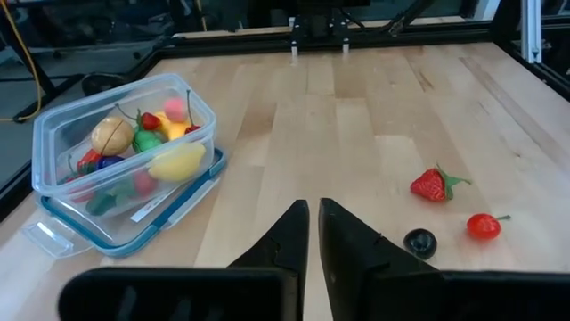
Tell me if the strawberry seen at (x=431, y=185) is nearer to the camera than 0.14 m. No.
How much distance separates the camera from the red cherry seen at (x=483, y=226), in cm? About 24.5 cm.
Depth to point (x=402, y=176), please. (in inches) About 12.5 in.
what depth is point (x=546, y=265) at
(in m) About 0.232 m.
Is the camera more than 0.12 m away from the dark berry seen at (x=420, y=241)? Yes.
